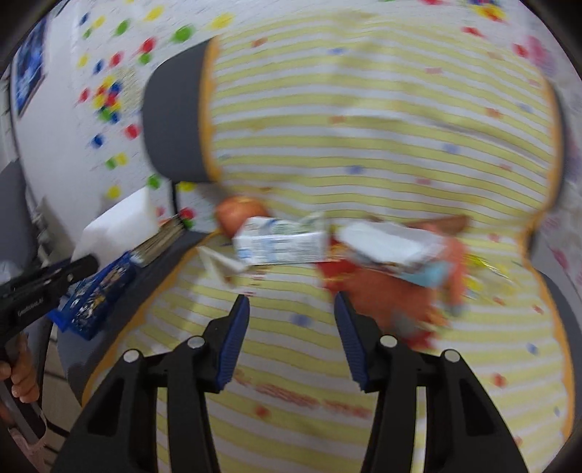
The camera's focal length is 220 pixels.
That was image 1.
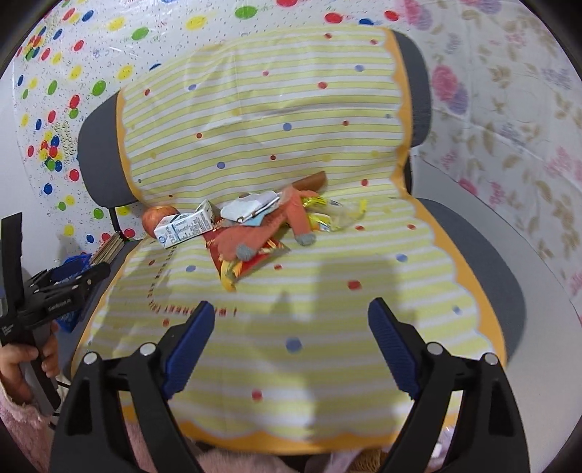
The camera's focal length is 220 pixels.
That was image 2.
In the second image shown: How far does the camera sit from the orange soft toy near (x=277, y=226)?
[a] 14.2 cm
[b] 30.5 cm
b
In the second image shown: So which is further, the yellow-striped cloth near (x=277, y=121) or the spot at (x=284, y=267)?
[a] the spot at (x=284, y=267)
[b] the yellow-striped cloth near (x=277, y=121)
b
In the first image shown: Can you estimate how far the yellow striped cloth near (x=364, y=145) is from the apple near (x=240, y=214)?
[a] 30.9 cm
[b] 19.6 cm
b
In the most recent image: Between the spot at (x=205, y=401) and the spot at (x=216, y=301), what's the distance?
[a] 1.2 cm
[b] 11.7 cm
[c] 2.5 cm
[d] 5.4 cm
b
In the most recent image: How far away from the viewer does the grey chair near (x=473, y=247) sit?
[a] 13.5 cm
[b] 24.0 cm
b
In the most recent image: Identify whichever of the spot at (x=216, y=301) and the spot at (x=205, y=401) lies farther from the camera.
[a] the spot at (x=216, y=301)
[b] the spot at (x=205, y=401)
a
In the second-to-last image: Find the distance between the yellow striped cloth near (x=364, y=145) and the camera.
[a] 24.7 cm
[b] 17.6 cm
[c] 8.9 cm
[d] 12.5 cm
a
